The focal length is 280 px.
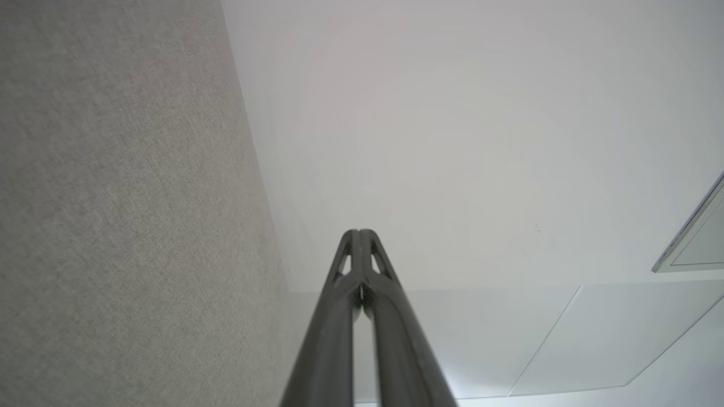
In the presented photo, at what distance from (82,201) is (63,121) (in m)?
0.041

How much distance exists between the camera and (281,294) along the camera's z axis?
0.465 m

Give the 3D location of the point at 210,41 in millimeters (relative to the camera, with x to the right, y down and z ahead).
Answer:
(-144, -148, 263)

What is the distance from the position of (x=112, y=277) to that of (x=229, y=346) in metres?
0.160

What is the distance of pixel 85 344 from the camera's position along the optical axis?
0.137 m

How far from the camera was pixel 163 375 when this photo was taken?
0.620 feet

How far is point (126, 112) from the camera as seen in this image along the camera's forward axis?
0.541ft

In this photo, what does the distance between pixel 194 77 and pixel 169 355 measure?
22.0cm

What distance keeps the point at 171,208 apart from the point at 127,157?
0.161 feet

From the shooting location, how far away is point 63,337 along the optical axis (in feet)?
0.417

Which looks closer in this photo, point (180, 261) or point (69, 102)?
point (69, 102)

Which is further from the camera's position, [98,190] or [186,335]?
[186,335]

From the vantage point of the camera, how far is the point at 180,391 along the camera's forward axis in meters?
0.205

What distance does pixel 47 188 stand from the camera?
12.2 centimetres

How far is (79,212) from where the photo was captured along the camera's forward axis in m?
0.136

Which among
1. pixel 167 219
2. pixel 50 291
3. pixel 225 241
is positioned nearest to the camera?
pixel 50 291

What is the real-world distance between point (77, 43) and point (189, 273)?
0.163 metres

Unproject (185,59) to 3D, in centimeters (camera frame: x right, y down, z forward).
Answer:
(-14.2, -11.1, 22.2)

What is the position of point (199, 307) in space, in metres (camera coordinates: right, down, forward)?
(-0.133, 0.094, 0.229)

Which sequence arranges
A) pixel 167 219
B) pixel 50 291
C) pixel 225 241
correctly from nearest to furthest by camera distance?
pixel 50 291 < pixel 167 219 < pixel 225 241

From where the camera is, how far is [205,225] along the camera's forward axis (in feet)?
0.793

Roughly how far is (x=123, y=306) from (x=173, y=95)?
0.489ft

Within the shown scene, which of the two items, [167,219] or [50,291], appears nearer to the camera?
[50,291]
